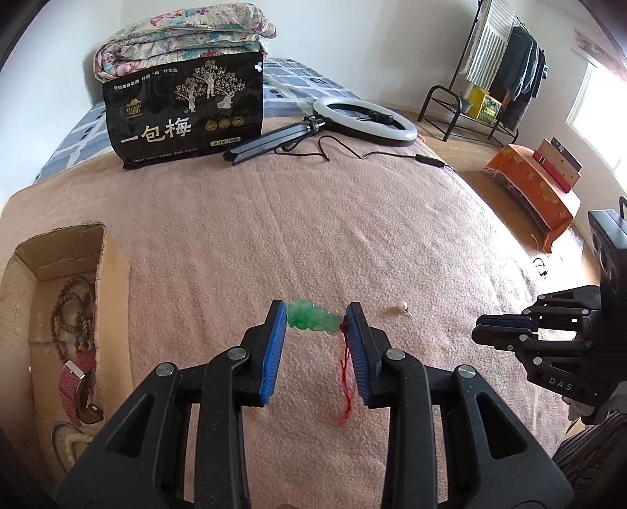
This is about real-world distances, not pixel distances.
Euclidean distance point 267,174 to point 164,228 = 15 centimetres
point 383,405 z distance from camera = 6 centimetres
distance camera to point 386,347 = 8 centimetres
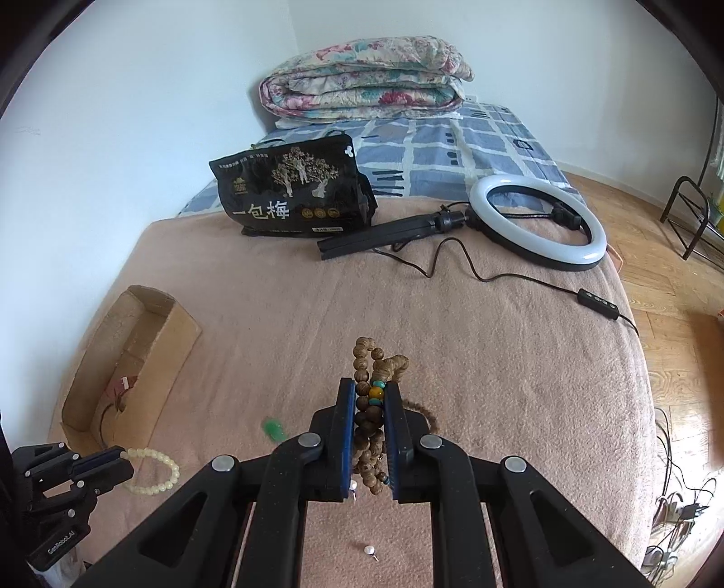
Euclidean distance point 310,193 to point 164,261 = 35 centimetres
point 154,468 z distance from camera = 22 centimetres
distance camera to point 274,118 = 92 centimetres
